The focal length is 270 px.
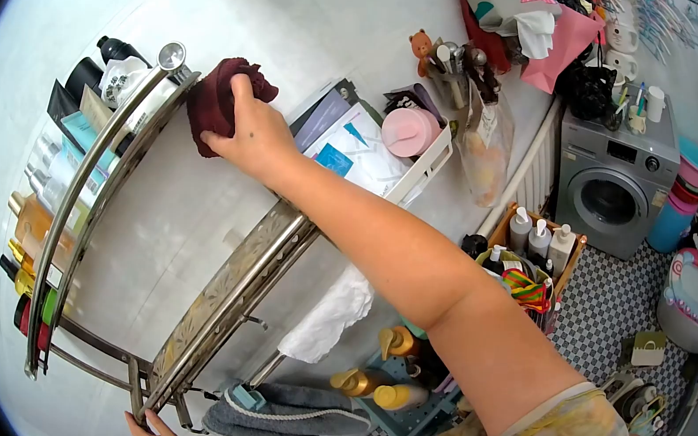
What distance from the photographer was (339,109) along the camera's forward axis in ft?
1.312

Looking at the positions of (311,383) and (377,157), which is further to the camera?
(311,383)

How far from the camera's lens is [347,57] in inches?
15.22

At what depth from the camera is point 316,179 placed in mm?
227

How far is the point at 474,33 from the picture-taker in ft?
1.563

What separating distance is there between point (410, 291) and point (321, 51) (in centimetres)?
36.3

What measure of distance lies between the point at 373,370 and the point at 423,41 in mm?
804

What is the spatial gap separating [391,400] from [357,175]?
446 mm

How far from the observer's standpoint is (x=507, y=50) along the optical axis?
1.590 ft

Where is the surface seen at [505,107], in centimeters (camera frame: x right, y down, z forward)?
(40.2, -28.7, 57.5)

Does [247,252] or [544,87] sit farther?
[544,87]

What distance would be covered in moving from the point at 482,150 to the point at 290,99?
0.368 metres

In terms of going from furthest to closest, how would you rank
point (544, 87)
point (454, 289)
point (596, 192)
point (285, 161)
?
point (596, 192)
point (544, 87)
point (285, 161)
point (454, 289)

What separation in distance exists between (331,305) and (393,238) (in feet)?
0.663

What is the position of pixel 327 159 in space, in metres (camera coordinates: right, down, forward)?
(-0.031, -0.085, 0.385)

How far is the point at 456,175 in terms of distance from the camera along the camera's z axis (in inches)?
25.04

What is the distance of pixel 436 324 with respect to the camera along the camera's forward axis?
20.8cm

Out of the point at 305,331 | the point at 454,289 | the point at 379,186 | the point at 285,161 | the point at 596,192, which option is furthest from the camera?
the point at 596,192

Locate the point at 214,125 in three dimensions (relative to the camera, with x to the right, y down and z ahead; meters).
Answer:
(-0.128, -0.085, 0.223)

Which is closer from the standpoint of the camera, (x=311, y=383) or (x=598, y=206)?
(x=311, y=383)

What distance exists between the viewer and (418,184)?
43.0 cm

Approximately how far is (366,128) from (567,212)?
137.6 centimetres

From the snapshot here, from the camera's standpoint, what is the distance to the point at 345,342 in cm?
67.0
